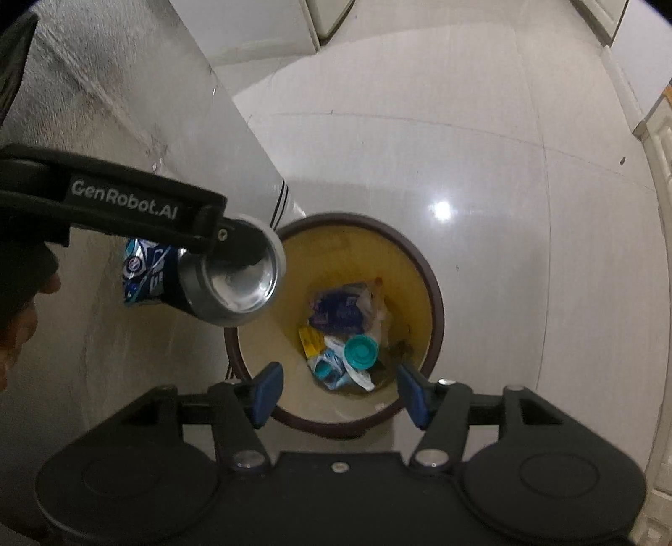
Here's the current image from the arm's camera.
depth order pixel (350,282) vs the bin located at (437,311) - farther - Pixel (350,282).
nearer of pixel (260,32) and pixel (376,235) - Pixel (376,235).
